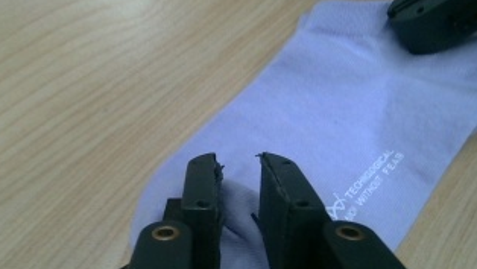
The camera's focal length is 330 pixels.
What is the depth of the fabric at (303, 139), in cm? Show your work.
Actual size ~ 8.5 cm
Edges: (246, 88), (406, 231)
Size in the image = sqrt((406 - 246)**2 + (231 - 88)**2) = 215 px
Depth = focal length * actual size / size in the image = 330 * 8.5 / 215 = 13.0 cm
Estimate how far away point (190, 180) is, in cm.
8.6
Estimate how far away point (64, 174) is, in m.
0.13
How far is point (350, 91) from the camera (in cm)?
13.8
